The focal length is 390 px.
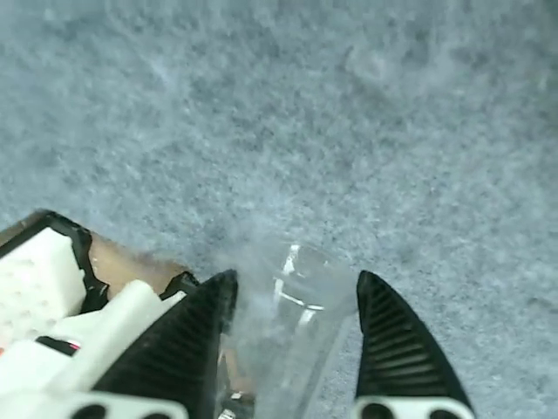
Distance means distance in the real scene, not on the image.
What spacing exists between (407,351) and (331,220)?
0.058 meters

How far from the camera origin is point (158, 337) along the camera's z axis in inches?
3.63

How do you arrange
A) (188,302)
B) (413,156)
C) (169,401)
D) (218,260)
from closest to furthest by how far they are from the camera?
(169,401) → (188,302) → (413,156) → (218,260)

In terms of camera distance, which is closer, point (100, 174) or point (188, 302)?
point (188, 302)

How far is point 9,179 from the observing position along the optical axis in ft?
0.470

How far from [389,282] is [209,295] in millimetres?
71

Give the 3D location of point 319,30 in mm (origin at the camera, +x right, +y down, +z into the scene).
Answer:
(9, -51, 113)

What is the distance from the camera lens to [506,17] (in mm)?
107

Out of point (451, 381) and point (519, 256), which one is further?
point (519, 256)

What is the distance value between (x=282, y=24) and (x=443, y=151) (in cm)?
6.3

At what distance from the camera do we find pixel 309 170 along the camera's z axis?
132 millimetres

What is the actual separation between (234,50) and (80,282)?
0.345ft

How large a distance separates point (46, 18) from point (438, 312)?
16.8cm

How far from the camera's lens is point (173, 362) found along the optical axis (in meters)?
0.088

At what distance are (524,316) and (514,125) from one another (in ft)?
0.250

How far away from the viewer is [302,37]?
114 mm

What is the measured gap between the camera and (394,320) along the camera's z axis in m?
0.101

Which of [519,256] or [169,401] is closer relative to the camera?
[169,401]

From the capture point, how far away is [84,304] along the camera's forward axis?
0.504 ft

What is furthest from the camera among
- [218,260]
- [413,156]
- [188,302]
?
[218,260]

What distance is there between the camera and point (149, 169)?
13.7cm

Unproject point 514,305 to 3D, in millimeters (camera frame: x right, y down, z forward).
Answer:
(85, 36, 149)

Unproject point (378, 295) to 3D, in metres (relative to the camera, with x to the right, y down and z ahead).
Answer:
(0.025, 0.024, 0.112)
